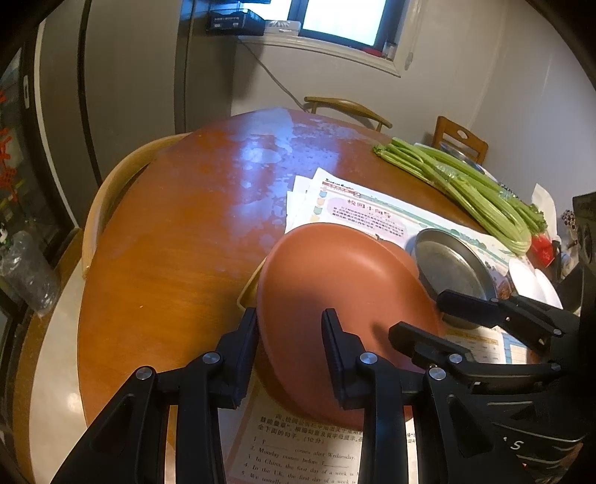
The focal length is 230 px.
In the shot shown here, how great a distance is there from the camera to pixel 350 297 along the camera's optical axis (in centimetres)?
15.7

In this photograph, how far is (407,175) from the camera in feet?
1.331

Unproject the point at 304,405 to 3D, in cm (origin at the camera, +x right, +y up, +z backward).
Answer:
(0.5, -7.2, -9.3)

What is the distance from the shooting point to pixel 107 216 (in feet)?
0.875

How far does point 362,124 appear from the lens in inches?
45.46

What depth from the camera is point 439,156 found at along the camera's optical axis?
0.462m

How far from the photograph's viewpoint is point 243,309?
0.161 meters

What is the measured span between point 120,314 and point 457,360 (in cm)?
21.6

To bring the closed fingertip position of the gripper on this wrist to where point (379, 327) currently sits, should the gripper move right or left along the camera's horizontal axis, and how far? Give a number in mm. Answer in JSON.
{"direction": "right", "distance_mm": 60}

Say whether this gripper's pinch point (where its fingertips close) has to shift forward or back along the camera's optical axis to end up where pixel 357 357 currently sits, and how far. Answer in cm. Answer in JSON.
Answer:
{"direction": "back", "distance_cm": 5.1}

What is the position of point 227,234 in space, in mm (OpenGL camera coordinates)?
(-62, 19, -208)

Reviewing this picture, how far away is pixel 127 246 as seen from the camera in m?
0.175

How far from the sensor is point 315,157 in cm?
35.9

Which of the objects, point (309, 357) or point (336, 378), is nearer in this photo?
point (336, 378)

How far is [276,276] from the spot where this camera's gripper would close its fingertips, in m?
0.026

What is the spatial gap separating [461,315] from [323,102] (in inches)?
50.13

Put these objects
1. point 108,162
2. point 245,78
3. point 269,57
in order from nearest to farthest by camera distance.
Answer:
point 108,162, point 269,57, point 245,78

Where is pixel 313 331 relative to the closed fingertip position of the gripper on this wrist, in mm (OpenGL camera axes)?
(12, -11, -3)

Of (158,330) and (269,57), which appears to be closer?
(158,330)

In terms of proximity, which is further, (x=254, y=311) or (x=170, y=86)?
(x=170, y=86)

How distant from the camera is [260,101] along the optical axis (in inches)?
43.02

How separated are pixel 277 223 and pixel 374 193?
0.169 metres

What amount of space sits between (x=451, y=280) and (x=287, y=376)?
0.747 feet

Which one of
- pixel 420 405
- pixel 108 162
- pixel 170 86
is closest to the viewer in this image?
pixel 420 405

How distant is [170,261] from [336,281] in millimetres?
137

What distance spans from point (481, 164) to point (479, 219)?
110.5 centimetres

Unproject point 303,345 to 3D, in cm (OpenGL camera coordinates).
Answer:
(0.6, -5.1, -12.4)
